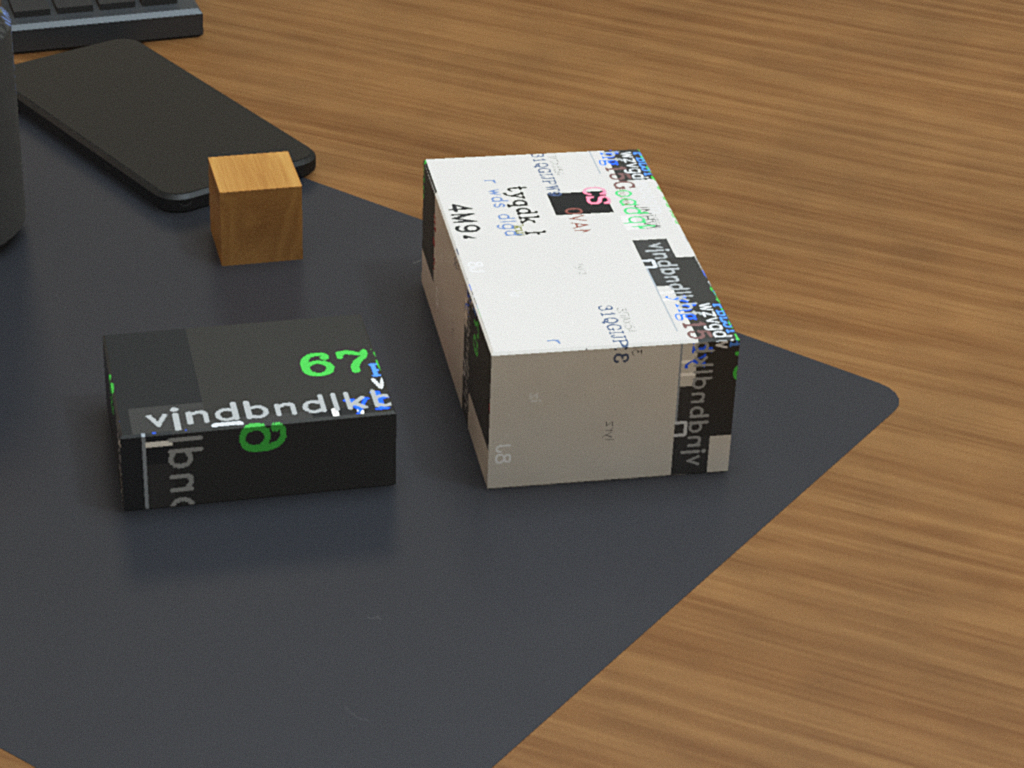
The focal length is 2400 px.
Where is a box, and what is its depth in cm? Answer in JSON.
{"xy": [575, 319], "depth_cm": 76.9}
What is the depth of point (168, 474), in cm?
75.3
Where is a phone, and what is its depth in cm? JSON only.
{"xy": [146, 120], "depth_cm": 98.9}
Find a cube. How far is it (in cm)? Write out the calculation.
Location: (255, 208)
Edges: (252, 154), (260, 262)
Apparent size = √((260 - 252)² + (262 - 154)²) = 108 px
Physical size ≈ 4.2 cm
Depth = focal length × physical size / apparent size = 2400 × 4.2 / 108 = 93.3 cm
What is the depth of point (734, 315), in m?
0.880
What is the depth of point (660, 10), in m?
1.134
